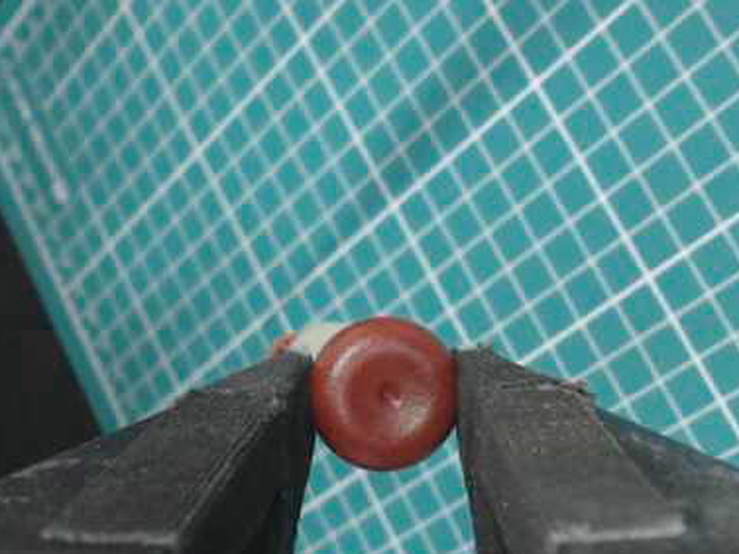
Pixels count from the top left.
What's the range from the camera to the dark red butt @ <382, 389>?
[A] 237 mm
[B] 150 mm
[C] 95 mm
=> [B] 150 mm
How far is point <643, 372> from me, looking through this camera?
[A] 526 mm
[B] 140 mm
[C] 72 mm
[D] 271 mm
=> [D] 271 mm
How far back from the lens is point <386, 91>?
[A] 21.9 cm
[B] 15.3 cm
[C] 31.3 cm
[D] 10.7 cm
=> [C] 31.3 cm
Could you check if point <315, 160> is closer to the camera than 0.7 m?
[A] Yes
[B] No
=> [A] Yes
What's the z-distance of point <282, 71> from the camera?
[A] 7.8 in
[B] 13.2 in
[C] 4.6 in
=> [B] 13.2 in
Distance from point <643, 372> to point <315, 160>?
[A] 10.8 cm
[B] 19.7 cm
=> [A] 10.8 cm
